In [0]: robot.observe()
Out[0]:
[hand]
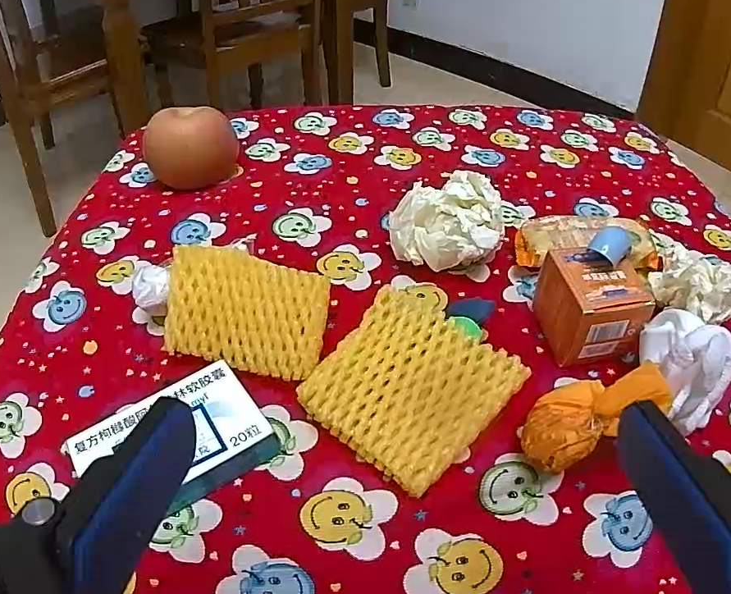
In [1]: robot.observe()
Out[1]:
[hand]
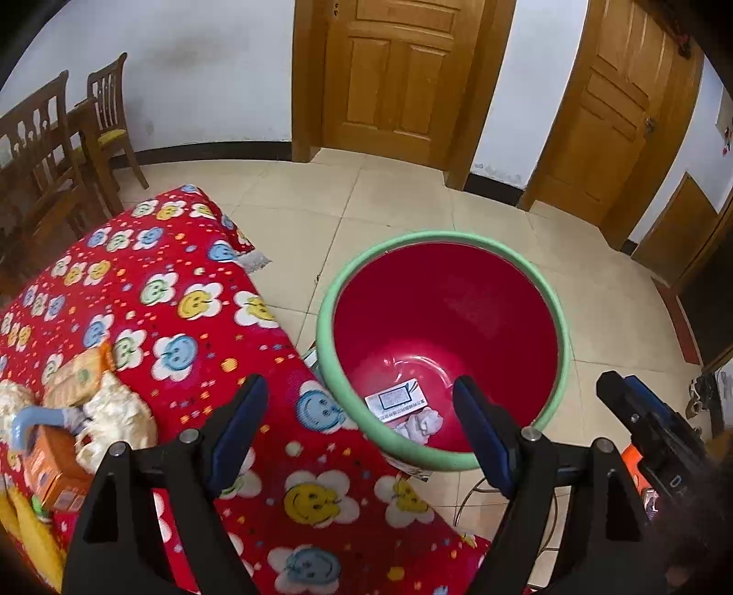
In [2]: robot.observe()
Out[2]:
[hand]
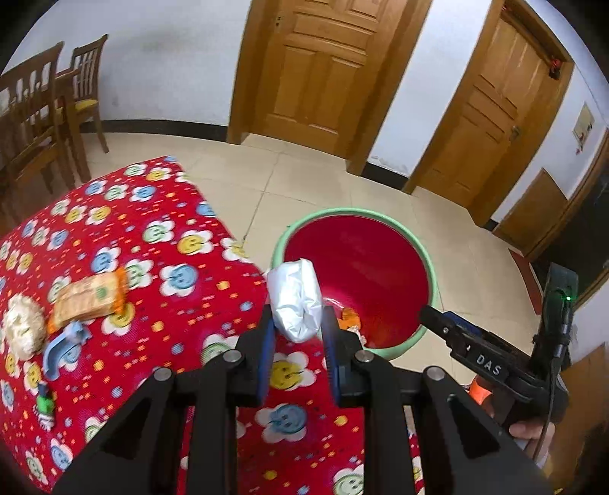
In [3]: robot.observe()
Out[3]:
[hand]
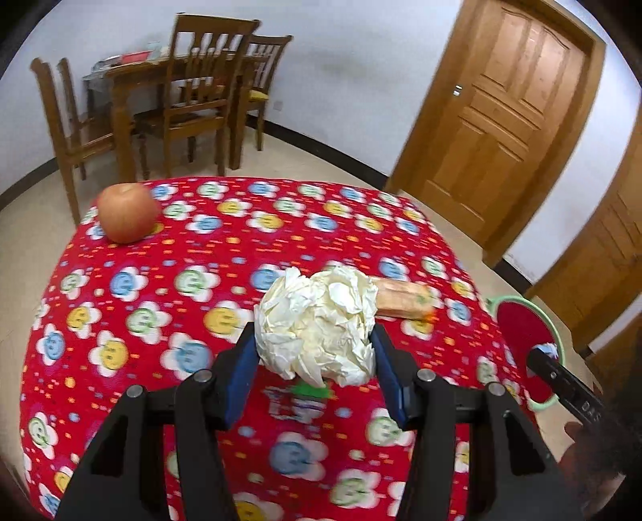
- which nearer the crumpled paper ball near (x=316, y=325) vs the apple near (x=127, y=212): the crumpled paper ball
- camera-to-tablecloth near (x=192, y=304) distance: 0.193 meters
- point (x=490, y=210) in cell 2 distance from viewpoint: 1.573 meters
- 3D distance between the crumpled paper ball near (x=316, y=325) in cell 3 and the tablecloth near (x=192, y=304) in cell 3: 0.144 meters
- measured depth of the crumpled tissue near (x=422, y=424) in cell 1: 0.395 meters
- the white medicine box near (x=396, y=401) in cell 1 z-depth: 0.416 meters
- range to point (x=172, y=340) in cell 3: 0.166 meters
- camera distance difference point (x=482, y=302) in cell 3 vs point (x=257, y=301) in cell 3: 0.077 meters
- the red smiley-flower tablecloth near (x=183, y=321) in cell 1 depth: 0.178 meters
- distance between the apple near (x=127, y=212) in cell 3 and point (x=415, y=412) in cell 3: 0.278 meters
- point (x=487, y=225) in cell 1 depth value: 1.257 meters
